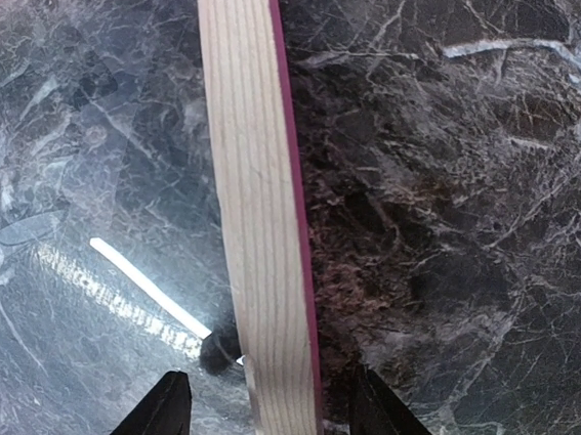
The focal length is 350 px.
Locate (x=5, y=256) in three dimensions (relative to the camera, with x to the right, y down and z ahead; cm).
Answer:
(-11.7, 1.7, 11.1)

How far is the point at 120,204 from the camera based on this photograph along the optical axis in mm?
99

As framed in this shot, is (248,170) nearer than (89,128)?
Yes

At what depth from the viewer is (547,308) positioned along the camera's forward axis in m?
0.087

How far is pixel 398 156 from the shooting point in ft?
0.286

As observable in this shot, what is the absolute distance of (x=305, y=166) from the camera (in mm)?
91

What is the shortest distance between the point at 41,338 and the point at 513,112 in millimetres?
185

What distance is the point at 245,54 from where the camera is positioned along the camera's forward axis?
74 mm

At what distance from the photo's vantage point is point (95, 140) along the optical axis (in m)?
0.098

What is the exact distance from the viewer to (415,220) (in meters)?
0.089

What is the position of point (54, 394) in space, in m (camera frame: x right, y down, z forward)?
(-0.103, 0.080, 0.118)

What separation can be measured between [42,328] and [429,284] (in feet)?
0.467

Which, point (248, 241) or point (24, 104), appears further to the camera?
point (24, 104)

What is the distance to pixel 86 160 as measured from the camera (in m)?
0.099

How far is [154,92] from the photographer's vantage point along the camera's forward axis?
9.3 cm

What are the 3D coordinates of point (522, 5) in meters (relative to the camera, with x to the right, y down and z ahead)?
(0.070, -0.061, 0.075)

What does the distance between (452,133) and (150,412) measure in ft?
0.333

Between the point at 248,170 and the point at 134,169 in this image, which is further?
the point at 134,169

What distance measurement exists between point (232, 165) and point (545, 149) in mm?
87

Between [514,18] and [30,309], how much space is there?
0.654 feet

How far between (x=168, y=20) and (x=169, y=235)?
0.065 m
